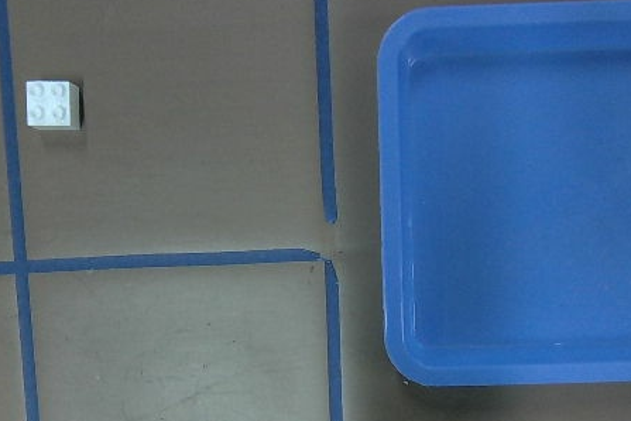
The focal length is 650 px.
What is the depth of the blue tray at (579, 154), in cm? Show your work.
Physical span ≈ 26.0 cm
Opposite edges: (574, 3), (586, 380)
Span in pixels = √((586 - 574)² + (380 - 3)²) = 377 px
Distance from the camera = focal length × physical span / span in pixels = 650 × 26.0 / 377 = 44.8 cm
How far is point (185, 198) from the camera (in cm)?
50.0
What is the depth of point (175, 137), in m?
0.496
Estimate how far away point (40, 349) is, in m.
0.514
